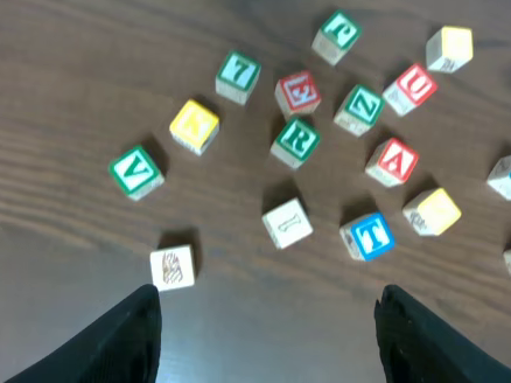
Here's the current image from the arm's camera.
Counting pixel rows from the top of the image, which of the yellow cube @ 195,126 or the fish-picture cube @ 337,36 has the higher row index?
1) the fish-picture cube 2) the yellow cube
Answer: 2)
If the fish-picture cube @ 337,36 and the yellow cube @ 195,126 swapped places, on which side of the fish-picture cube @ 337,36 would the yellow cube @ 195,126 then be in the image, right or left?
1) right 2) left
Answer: 1)
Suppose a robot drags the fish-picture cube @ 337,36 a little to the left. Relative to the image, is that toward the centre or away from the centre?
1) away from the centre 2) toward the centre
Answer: 2)
